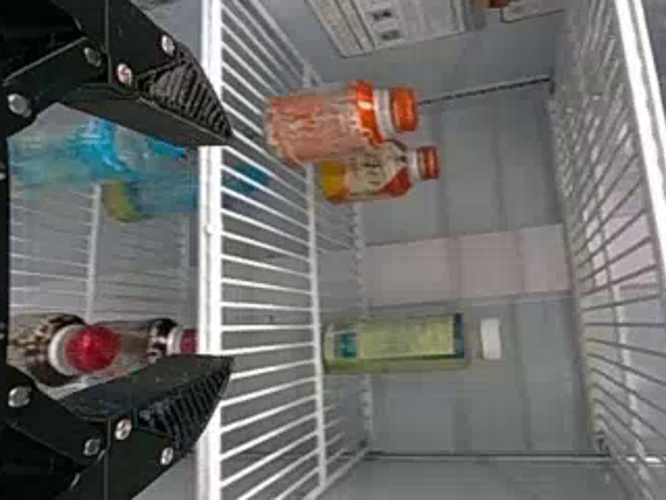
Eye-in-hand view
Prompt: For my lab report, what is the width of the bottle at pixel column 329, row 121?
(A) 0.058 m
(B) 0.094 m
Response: (A)

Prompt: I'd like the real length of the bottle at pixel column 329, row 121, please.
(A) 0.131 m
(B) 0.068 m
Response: (A)

